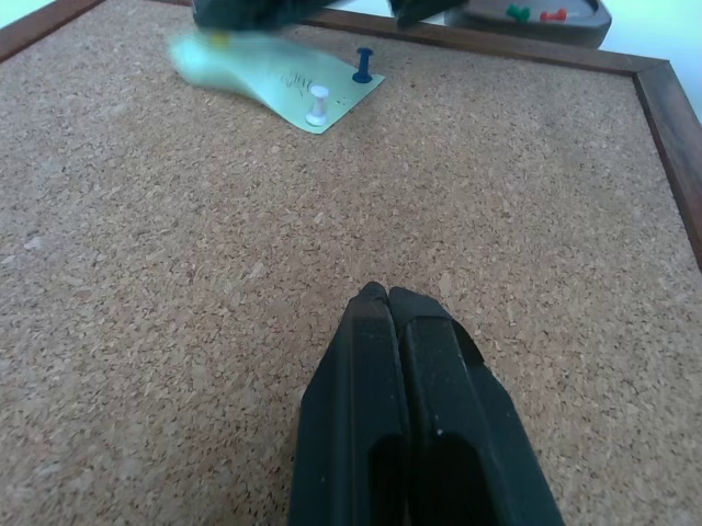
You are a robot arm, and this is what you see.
depth from camera for point (43, 124) -> About 14.8 centimeters.
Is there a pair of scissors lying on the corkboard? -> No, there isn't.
Compute the depth of the blue pushpin near (362, 65) in camera coordinates. -> About 17.4 centimeters.
Distance of the white pushpin near (318, 105) from the lens? -> About 15.1 centimeters.
Depth to the tray near (538, 16), please. -> About 22.9 centimeters.
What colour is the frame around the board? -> The frame is dark brown.
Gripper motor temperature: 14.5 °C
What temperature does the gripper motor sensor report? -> The gripper motor sensor reports 14.5 °C.
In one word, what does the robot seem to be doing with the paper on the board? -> Pinning
